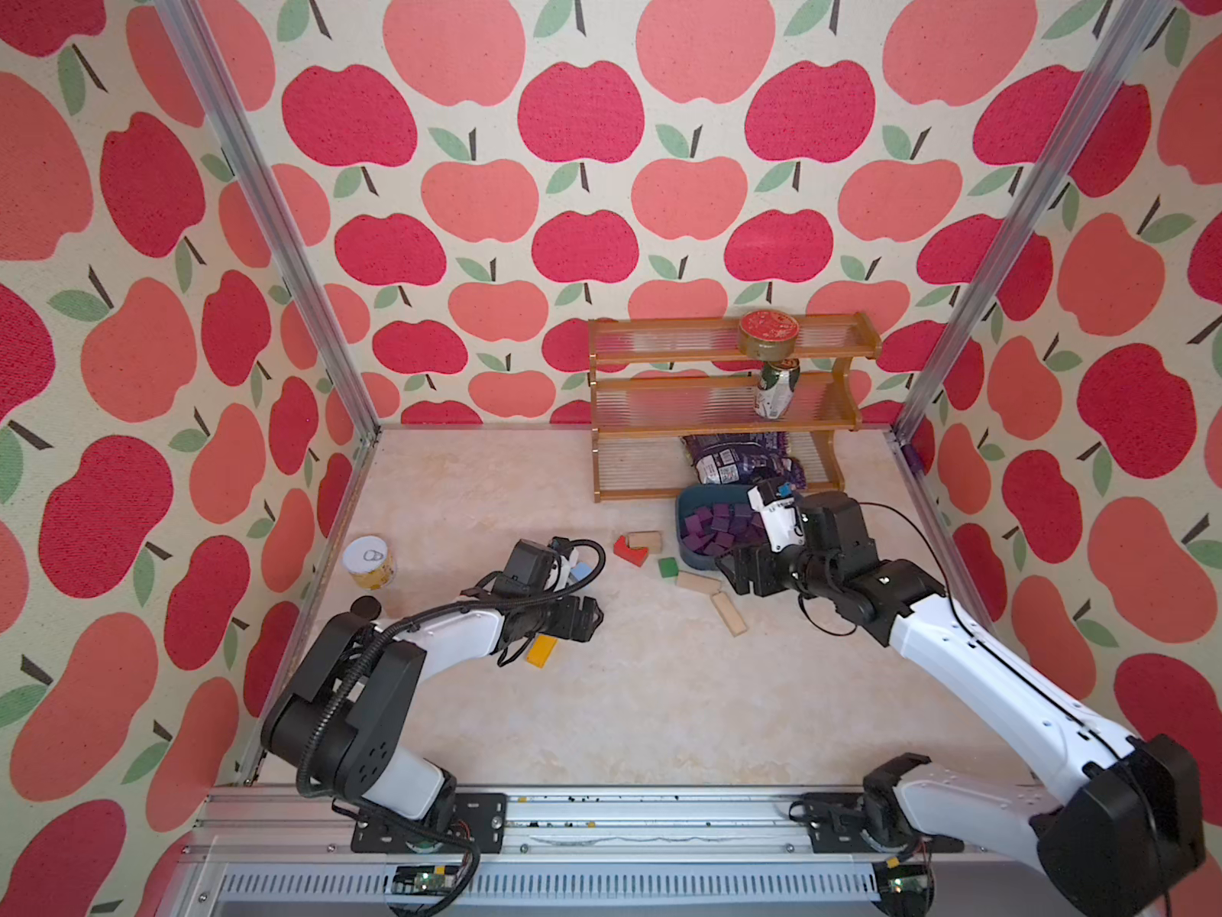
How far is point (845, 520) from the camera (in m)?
0.610
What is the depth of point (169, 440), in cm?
69.9
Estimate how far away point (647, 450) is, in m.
1.194
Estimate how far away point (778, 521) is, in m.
0.733
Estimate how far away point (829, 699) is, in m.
0.869
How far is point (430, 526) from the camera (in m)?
1.074
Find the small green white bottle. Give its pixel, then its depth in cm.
(776, 382), 95.9 cm
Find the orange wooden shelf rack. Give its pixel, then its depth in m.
(677, 402), 1.218 m
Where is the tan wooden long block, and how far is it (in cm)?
(736, 626), 93.5 cm
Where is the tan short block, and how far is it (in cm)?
(654, 540), 102.8 cm
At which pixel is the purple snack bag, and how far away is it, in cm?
(717, 458), 108.5 cm
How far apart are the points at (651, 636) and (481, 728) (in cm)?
30.1
